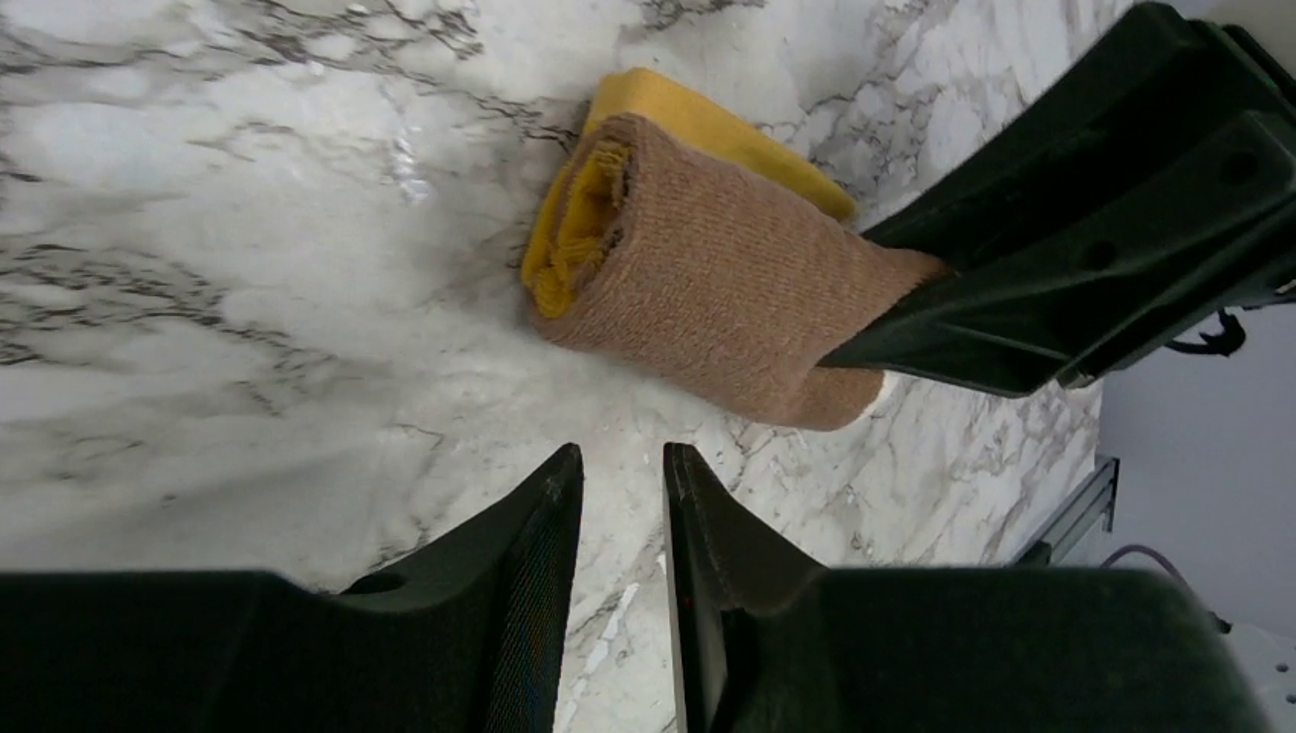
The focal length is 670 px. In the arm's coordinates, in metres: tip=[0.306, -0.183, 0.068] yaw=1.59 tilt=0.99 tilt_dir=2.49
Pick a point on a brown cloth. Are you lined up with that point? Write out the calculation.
Brown cloth: pixel (735, 286)
Spot straight below the gripper: (490, 415)
Error right in the picture ~ 0.038 m
Error up in the picture ~ 0.037 m
Picture right, in the arm's axes = (cos(yaw), sin(yaw)) = (cos(1.59), sin(1.59)) = (-0.019, 1.000)
Picture up, in the arm's axes = (-sin(yaw), cos(yaw)) = (-1.000, -0.019)
Move = error right * picture right + error up * picture up = 0.038 * (-0.019, 1.000) + 0.037 * (-1.000, -0.019) = (-0.038, 0.037) m
New position = tip + move = (0.306, -0.183) + (-0.038, 0.037) = (0.268, -0.146) m
Length of the move = sqrt((-0.038)**2 + 0.037**2) = 0.053 m
Lined up (within 0.02 m)? 0.053 >= 0.02, so no
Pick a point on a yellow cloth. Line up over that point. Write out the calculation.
Yellow cloth: pixel (564, 252)
Spot straight below the gripper: (490, 415)
Error right in the picture ~ 0.007 m
Error up in the picture ~ 0.045 m
Picture right, in the arm's axes = (cos(yaw), sin(yaw)) = (cos(1.59), sin(1.59)) = (-0.019, 1.000)
Picture up, in the arm's axes = (-sin(yaw), cos(yaw)) = (-1.000, -0.019)
Move = error right * picture right + error up * picture up = 0.007 * (-0.019, 1.000) + 0.045 * (-1.000, -0.019) = (-0.045, 0.006) m
New position = tip + move = (0.306, -0.183) + (-0.045, 0.006) = (0.261, -0.177) m
Length of the move = sqrt((-0.045)**2 + 0.006**2) = 0.045 m
Lined up already (within 0.02 m)? 0.045 >= 0.02, so no
